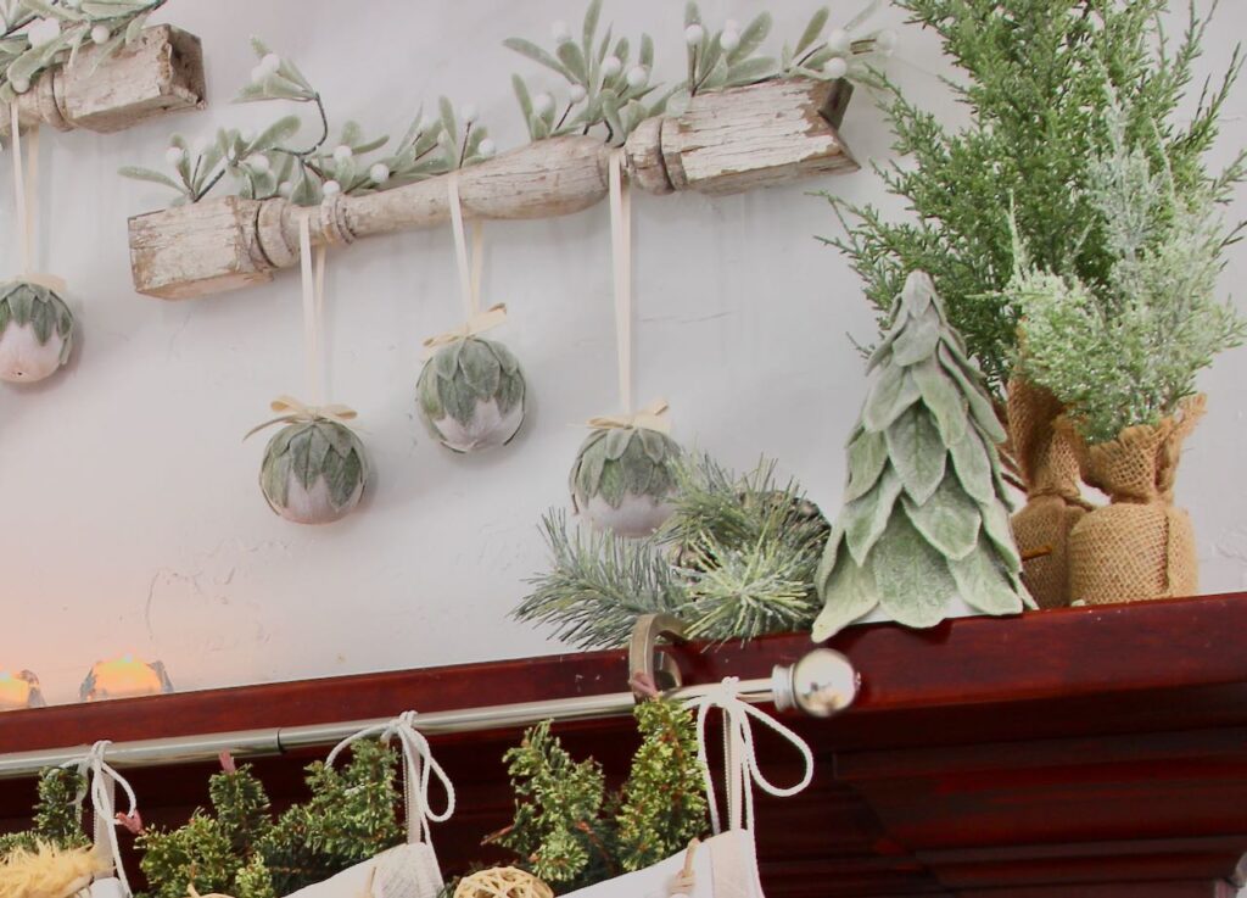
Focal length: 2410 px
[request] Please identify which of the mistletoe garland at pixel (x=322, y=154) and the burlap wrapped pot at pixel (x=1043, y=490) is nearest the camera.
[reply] The burlap wrapped pot.
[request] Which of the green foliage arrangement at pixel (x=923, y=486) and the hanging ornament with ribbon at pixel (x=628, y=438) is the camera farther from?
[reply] The hanging ornament with ribbon.
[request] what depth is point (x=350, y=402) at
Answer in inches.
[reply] Roughly 69.1 inches.
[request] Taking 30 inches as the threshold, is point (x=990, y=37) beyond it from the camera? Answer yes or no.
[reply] Yes.
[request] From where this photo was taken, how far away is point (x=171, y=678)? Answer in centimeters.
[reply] Roughly 178.3 centimeters.
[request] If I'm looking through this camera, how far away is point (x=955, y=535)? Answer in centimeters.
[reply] Roughly 127.2 centimeters.
